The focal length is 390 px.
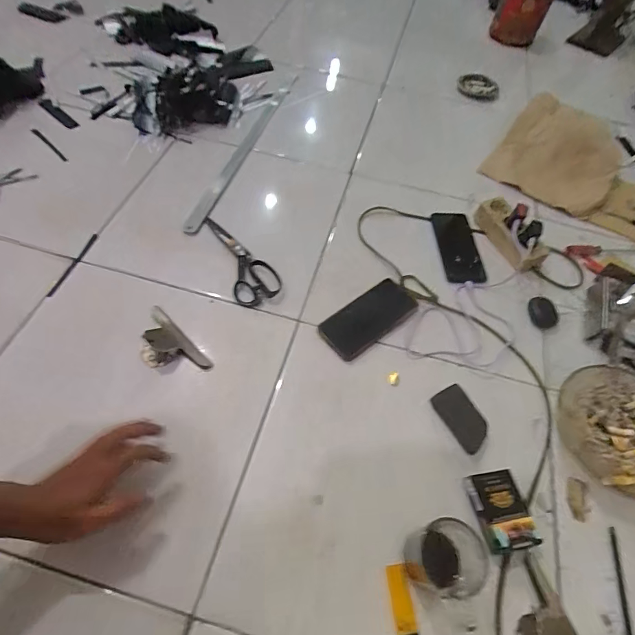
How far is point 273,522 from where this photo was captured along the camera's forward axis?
19.06 inches

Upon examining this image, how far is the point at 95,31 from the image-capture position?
101.1 cm

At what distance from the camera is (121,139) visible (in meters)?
0.838

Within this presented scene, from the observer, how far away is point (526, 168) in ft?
3.116

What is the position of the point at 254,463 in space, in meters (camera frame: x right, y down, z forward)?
(-0.084, 0.194, 0.525)

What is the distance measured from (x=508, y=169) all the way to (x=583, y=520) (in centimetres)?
77.4

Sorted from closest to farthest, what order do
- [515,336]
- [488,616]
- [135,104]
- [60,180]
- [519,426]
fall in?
[488,616]
[519,426]
[515,336]
[60,180]
[135,104]

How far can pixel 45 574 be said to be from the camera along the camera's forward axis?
1.422 ft

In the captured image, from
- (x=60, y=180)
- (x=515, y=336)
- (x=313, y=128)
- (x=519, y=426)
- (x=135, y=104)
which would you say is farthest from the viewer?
(x=313, y=128)

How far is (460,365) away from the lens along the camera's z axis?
619 millimetres

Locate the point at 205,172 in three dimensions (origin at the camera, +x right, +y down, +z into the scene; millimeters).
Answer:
(-249, -319, 873)

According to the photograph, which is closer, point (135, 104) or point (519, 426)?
point (519, 426)

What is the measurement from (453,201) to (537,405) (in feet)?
1.513

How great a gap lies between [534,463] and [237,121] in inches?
35.12

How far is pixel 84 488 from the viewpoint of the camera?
0.410 meters

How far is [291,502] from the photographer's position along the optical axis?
501mm

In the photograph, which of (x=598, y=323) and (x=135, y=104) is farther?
(x=135, y=104)

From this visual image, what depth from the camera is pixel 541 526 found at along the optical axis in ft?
1.648

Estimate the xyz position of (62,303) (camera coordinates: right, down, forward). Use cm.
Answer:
(-41.0, -2.2, 63.6)

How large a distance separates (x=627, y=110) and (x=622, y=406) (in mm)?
977

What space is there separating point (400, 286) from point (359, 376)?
18.9 cm

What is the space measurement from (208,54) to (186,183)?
39.0cm

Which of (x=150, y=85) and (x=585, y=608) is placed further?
(x=150, y=85)
